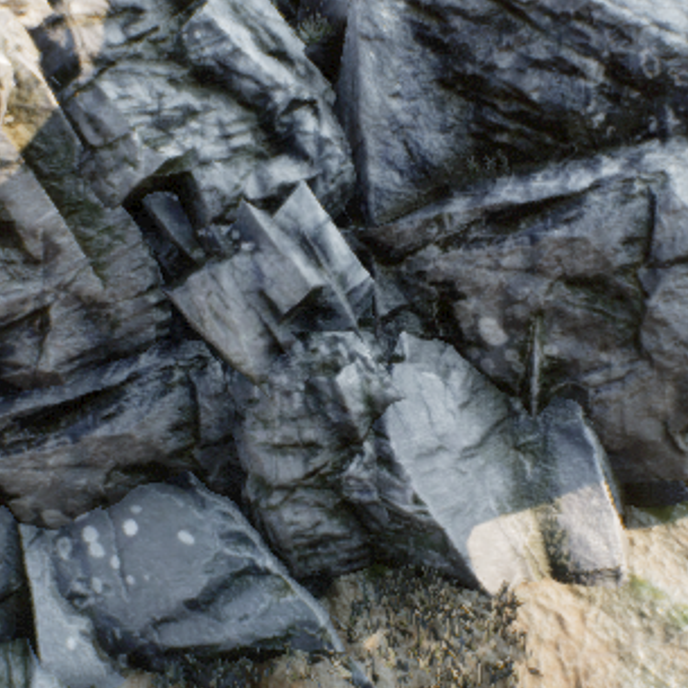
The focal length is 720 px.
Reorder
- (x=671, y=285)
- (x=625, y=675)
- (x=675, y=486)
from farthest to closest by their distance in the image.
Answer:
1. (x=675, y=486)
2. (x=671, y=285)
3. (x=625, y=675)

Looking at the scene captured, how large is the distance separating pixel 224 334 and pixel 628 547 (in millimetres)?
5736

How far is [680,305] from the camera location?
28.4 feet

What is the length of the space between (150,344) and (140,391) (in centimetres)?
58

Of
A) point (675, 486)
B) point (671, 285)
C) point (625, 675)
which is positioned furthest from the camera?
point (675, 486)

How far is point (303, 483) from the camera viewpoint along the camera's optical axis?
871 centimetres

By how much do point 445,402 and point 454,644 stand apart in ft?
9.48

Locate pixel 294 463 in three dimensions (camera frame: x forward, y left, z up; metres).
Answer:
(8.64, 0.56, -1.44)

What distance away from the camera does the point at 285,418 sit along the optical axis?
8562mm

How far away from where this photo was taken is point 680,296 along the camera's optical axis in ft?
28.4

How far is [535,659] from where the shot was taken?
795 cm

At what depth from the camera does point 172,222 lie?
328 inches

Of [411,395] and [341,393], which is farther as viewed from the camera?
[411,395]

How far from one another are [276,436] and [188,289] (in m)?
1.96

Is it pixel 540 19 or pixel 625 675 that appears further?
pixel 540 19

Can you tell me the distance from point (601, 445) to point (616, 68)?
4878 millimetres

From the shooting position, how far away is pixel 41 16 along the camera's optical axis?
8143 millimetres

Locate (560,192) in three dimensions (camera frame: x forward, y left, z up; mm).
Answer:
(8724, -2672, 1838)

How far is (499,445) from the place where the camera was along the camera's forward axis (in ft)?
30.4

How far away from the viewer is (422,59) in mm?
9320

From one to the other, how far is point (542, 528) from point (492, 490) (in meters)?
0.80

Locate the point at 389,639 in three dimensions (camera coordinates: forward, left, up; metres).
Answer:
(8.16, -0.54, -3.40)
